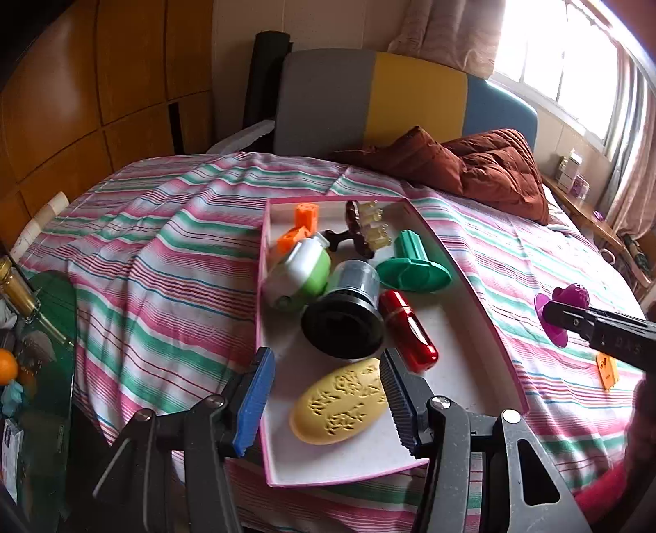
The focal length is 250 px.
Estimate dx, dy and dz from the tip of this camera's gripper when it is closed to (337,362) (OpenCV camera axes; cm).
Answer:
(0.9, 2.3, 5.7)

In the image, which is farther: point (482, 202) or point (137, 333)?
point (482, 202)

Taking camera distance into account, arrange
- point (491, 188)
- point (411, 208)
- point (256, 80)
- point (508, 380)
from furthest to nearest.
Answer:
point (256, 80)
point (491, 188)
point (411, 208)
point (508, 380)

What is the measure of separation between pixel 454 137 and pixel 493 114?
0.729ft

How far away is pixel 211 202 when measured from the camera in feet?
1.160

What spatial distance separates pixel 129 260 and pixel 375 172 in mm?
444

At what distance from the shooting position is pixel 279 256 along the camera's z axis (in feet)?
0.869

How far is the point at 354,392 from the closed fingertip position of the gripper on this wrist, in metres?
0.036

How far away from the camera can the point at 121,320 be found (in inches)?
7.57

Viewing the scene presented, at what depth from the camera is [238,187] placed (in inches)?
15.11

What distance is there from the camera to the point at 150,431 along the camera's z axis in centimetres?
5.5

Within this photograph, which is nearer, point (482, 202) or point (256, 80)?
point (482, 202)

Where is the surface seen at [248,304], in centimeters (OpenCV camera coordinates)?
(-7.2, 1.6, 22.6)

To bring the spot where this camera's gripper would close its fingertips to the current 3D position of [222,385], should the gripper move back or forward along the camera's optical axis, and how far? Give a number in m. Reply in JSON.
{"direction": "forward", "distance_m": 0.033}

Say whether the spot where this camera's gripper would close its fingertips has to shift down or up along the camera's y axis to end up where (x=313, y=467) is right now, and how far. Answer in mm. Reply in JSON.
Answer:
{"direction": "down", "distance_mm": 82}

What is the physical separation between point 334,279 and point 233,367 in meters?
0.104

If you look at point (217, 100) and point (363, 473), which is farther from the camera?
point (217, 100)

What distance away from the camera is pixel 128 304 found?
7.79 inches

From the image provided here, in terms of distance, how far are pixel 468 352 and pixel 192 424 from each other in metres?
0.216

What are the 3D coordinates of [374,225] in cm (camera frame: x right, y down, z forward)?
(6.3, -8.0, 31.8)

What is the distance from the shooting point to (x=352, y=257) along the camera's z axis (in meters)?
0.269

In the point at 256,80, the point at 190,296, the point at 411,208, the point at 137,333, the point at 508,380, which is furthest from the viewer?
the point at 256,80

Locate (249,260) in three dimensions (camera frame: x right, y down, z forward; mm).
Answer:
(-83, -29, 267)

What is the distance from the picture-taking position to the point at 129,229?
0.305 m

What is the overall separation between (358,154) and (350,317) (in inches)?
15.91

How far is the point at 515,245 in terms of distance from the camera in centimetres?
34.5
